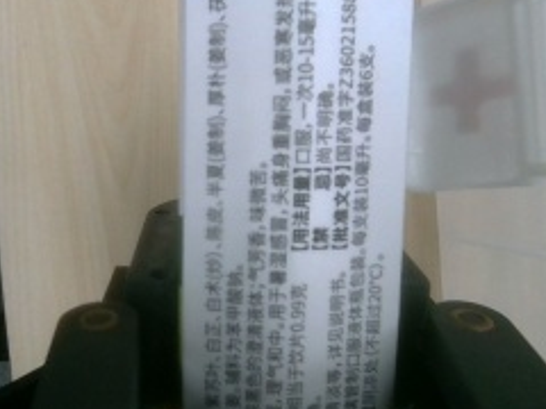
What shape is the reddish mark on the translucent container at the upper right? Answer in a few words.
A plus-shaped cross
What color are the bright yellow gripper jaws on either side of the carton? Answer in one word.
Black
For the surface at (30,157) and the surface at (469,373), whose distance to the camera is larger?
the surface at (30,157)
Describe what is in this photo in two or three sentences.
A pale medicine carton covered in Chinese printing stands out in the middle, between the jaws of a gripper. The text on it runs sideways up the carton. Behind it is a light wood-look surface, with a translucent container at the upper right.
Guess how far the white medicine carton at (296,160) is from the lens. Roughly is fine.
around 7 centimetres
